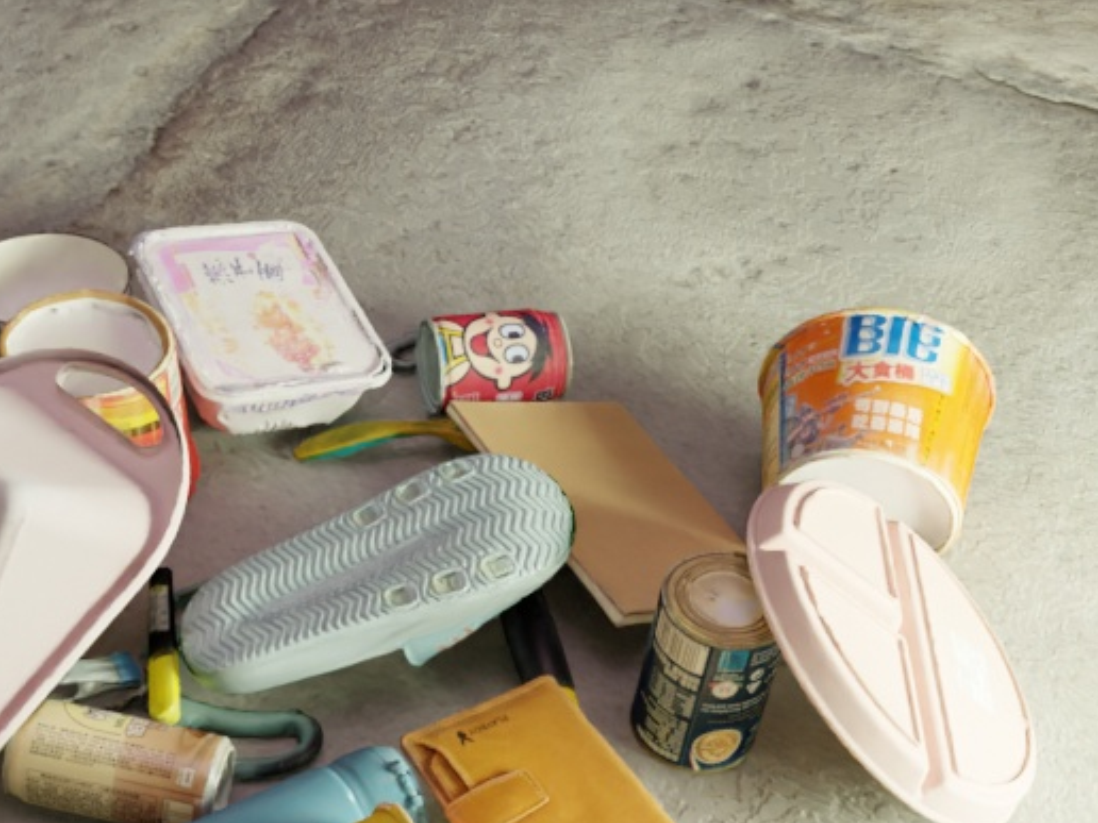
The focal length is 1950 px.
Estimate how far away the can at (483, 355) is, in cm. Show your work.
Opposite edges: (413, 366), (571, 347)
Physical size: about 10.7 cm
Size in pixels = sqrt((571 - 413)^2 + (366 - 347)^2) = 159 px
Depth = focal length * physical size / size in pixels = 1950 * 10.7 / 159 = 131.2 cm
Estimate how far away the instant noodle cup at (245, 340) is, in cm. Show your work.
Opposite edges: (222, 223), (308, 427)
Physical size: about 14.8 cm
Size in pixels = sqrt((308 - 222)^2 + (427 - 223)^2) = 221 px
Depth = focal length * physical size / size in pixels = 1950 * 14.8 / 221 = 130.6 cm
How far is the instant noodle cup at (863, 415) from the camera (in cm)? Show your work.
Opposite edges: (930, 318), (930, 546)
Physical size: about 14.4 cm
Size in pixels = 546 - 318 = 228 px
Depth = focal length * physical size / size in pixels = 1950 * 14.4 / 228 = 123.2 cm
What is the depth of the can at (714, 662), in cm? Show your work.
Opposite edges: (741, 553), (687, 768)
Physical size: about 12.6 cm
Size in pixels = sqrt((741 - 687)^2 + (768 - 553)^2) = 222 px
Depth = focal length * physical size / size in pixels = 1950 * 12.6 / 222 = 110.7 cm
